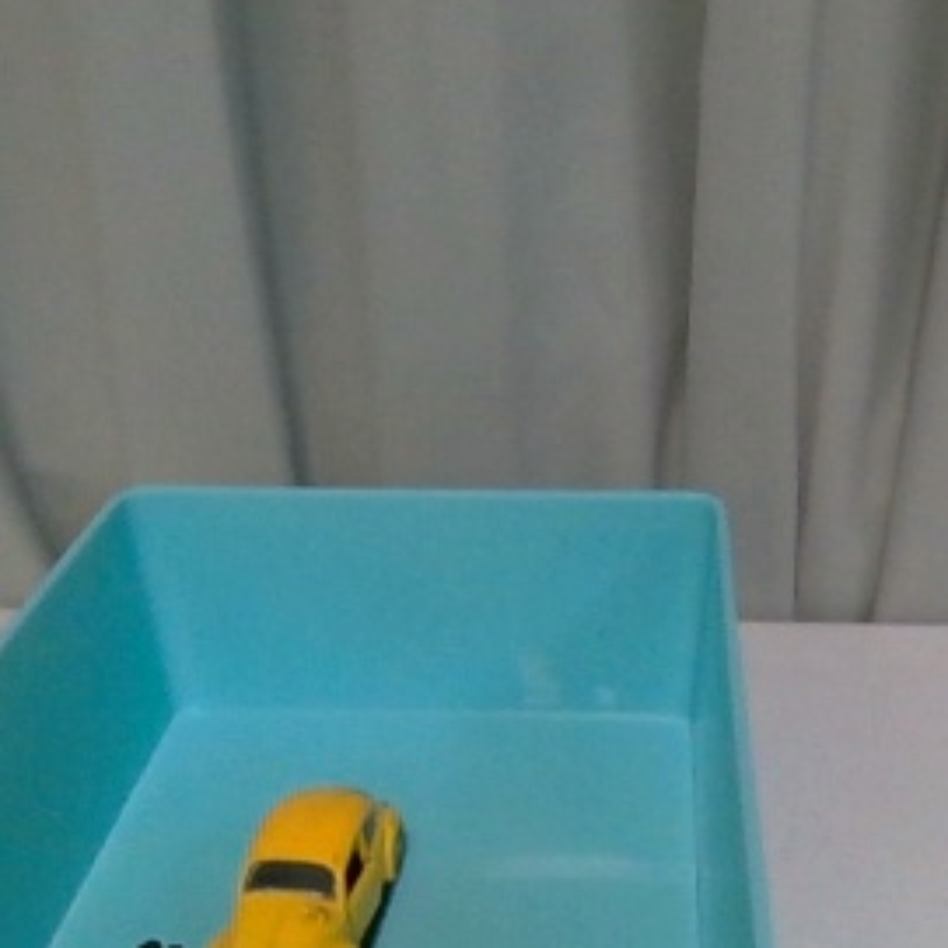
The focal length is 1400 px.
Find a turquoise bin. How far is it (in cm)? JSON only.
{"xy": [732, 813], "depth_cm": 37.2}
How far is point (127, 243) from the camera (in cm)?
55.4
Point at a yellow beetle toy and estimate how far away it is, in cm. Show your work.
Location: (306, 900)
Edge pixels: (242, 889), (368, 932)
Size in pixels = √((368 - 242)² + (932 - 889)²) = 133 px
Physical size ≈ 4.1 cm
Depth = focal length × physical size / size in pixels = 1400 × 4.1 / 133 = 43.2 cm
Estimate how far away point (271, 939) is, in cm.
41.3
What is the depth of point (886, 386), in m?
0.597
